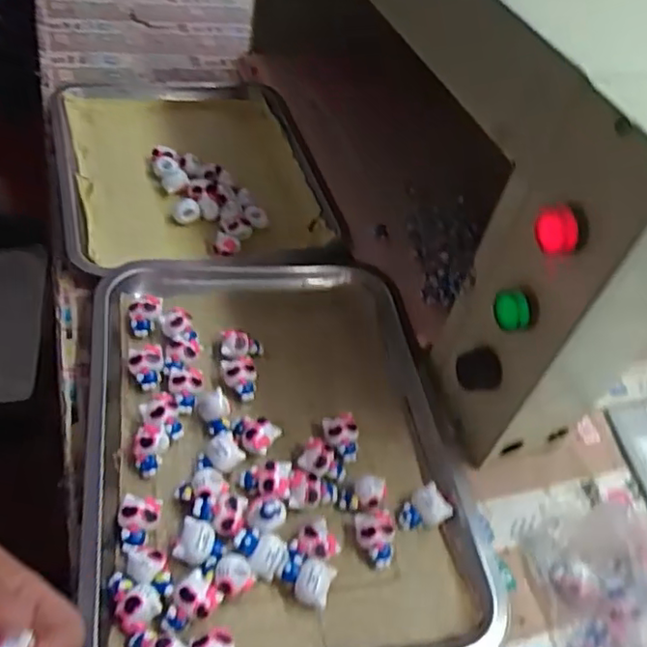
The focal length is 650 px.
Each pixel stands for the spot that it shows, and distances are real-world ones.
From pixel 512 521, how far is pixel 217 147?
50.1 centimetres

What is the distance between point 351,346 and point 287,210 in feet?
0.648

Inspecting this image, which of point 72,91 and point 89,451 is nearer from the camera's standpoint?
point 89,451

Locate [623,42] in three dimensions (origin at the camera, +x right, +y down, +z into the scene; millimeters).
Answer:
(305, -285, 658)

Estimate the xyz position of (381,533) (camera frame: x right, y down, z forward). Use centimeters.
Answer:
(3.9, 14.0, 43.0)

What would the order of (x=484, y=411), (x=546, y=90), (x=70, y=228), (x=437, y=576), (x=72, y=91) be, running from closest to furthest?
(x=546, y=90), (x=437, y=576), (x=484, y=411), (x=70, y=228), (x=72, y=91)

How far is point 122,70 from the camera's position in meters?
0.816

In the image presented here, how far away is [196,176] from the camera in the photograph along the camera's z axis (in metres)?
0.670

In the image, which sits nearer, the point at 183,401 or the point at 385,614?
the point at 385,614

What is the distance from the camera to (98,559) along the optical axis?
403 mm

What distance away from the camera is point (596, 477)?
51.4cm

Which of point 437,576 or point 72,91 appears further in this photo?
point 72,91

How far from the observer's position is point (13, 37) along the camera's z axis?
1043 millimetres

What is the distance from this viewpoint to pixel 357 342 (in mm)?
556

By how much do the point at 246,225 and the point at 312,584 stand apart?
0.344 m

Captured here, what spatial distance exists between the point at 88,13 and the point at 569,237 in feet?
2.673

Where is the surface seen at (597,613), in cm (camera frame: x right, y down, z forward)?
(18.0, 19.1, 42.6)

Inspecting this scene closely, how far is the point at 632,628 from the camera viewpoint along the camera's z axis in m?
0.416

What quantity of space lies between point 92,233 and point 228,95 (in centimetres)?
31.6

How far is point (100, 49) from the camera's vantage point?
839 millimetres

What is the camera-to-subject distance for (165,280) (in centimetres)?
56.0

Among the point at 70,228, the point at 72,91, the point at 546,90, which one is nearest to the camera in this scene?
the point at 546,90

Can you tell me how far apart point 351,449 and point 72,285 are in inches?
11.04
